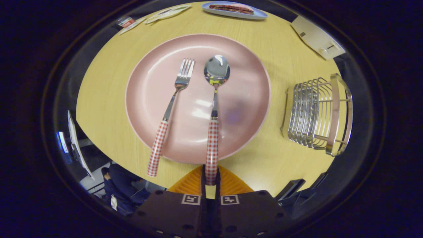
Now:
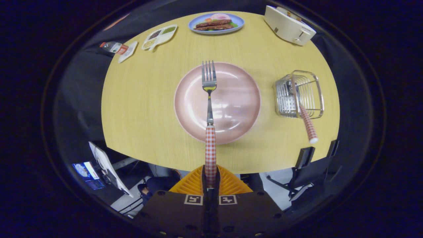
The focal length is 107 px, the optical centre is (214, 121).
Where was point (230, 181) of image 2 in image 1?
on the gripper
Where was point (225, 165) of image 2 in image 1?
hidden
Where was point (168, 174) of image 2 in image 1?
hidden
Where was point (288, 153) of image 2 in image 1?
[274, 186]
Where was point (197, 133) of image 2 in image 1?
[149, 137]
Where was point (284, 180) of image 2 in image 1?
hidden
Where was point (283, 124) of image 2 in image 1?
[283, 150]
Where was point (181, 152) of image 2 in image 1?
[130, 156]
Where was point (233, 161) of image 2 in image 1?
hidden
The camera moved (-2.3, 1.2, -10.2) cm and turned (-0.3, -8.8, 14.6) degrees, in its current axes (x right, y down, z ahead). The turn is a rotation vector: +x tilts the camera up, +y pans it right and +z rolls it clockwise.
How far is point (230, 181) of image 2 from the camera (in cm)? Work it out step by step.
In image 1: it moves with the camera, so can't triangulate
Estimated depth ≈ 9.1 cm
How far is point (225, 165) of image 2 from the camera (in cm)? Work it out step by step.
In image 1: hidden, so can't triangulate
Estimated depth ≈ 25.6 cm
